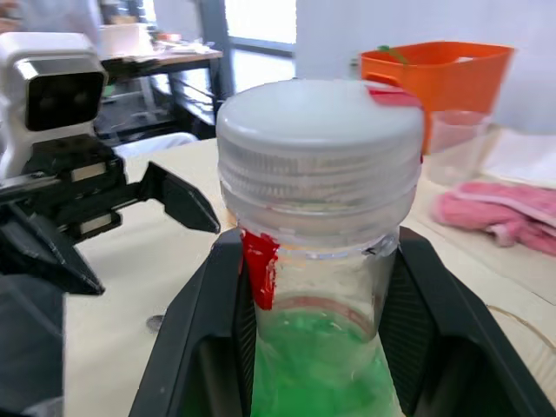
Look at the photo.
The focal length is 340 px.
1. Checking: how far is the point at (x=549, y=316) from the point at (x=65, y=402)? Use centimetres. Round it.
Just about 40 centimetres.
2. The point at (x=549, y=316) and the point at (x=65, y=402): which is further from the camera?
The point at (x=549, y=316) lies farther out.
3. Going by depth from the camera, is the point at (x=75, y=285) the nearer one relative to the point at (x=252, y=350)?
no
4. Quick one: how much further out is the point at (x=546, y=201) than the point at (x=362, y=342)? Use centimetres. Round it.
It's 28 centimetres farther away.
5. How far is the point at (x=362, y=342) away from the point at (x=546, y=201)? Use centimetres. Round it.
Roughly 39 centimetres in a straight line.
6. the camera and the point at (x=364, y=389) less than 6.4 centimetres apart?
no
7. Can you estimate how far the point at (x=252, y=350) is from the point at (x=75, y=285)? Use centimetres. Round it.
Just about 10 centimetres.
